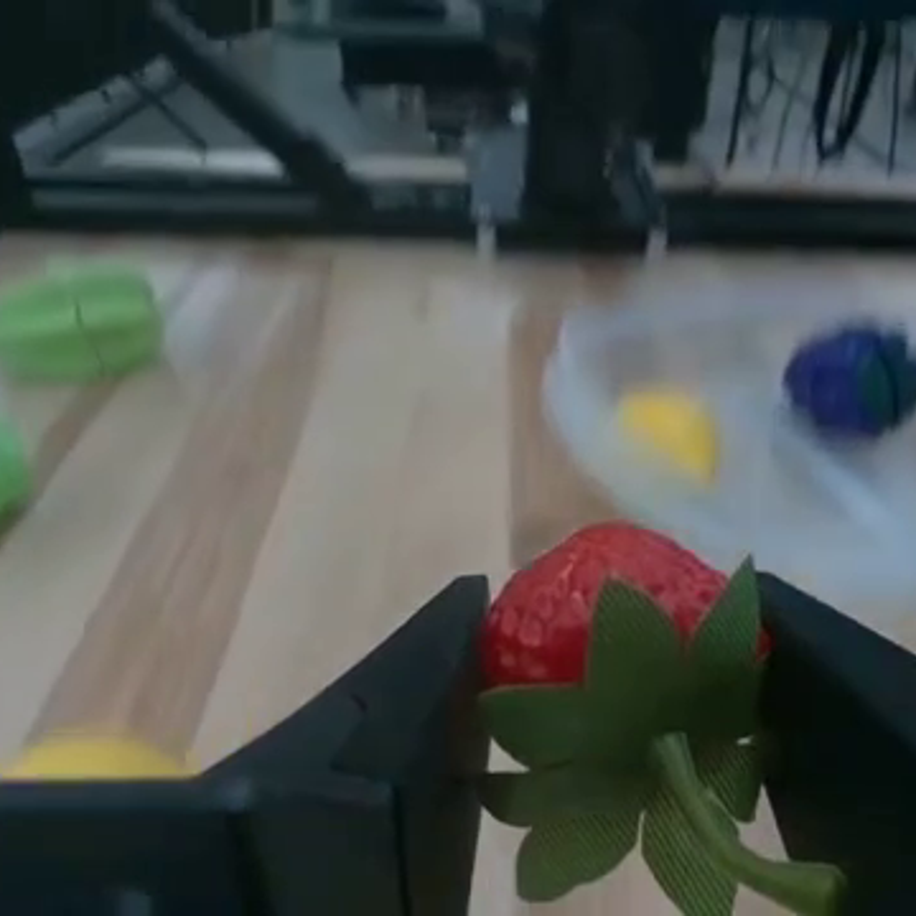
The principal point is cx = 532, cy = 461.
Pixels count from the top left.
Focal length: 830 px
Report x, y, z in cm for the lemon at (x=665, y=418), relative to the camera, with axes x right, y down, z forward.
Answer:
[4.4, -1.5, 28.4]
